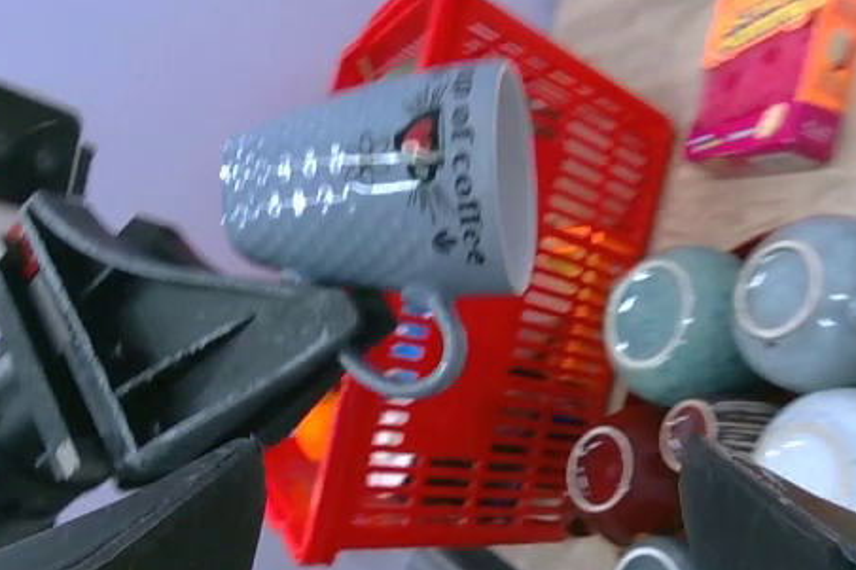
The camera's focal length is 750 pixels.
Moving the grey mug seen at column 838, row 300 over to the dark red mug seen at column 620, row 478 requires a horizontal shift in the frame to the left.
In image terms, the vertical direction the grey mug seen at column 838, row 300 must move to reach the dark red mug seen at column 620, row 478 is down.
